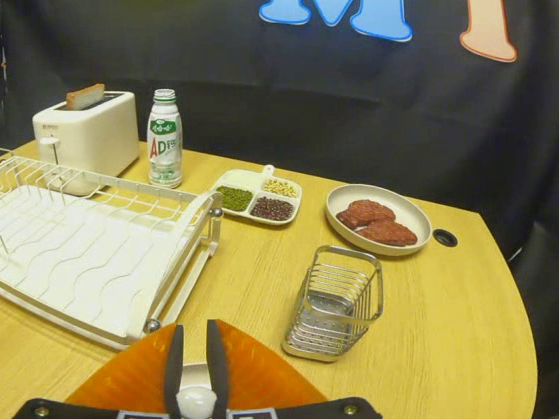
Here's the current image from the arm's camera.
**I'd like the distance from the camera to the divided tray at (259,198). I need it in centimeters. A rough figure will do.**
Roughly 58 centimetres.

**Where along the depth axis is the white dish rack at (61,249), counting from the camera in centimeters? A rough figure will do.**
Roughly 37 centimetres.

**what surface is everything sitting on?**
a light wood-look table

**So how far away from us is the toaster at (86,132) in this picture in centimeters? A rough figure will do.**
Roughly 44 centimetres.

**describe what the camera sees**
A gripper with orange fingers faces a table holding a white dish rack, a toaster with bread, a bottle, a divided dish of beans, a metal wire basket and a plate with two reddish-brown patties, with a dark curtain behind.

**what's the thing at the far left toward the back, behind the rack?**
It's a cream-white toaster with a slice of bread sticking out.

